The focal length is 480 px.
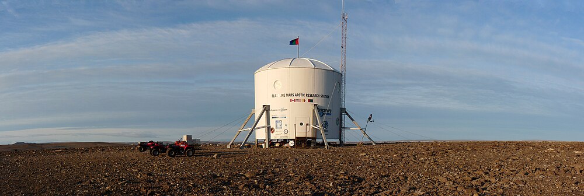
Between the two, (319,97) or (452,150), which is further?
(319,97)

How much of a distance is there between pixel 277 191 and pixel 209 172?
12.5 feet

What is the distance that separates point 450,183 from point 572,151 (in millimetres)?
10434

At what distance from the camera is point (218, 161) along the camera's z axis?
20.2 metres

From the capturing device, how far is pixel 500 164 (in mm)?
17703

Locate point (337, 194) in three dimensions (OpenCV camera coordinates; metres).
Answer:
(1.28, 2.70, 13.48)

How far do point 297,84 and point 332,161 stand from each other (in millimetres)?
12752

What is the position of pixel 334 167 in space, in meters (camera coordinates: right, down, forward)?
(1.60, 2.61, 18.19)

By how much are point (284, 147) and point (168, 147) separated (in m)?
9.94

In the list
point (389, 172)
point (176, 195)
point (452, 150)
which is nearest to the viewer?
point (176, 195)

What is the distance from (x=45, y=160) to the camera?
75.8 feet

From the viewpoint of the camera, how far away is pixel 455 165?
59.2 ft

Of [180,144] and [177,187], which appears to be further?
[180,144]

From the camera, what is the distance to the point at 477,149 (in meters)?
24.1

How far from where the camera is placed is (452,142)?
96.9 ft

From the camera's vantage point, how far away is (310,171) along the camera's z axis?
1711cm

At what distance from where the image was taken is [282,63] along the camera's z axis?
33.4 meters

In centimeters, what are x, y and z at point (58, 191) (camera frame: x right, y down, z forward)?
(-653, 262, 1349)

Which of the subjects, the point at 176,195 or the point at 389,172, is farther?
the point at 389,172

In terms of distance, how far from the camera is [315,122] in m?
32.0

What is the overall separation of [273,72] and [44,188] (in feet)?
66.1

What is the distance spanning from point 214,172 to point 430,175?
24.1 feet

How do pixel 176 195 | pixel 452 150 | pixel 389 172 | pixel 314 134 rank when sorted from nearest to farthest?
pixel 176 195 → pixel 389 172 → pixel 452 150 → pixel 314 134
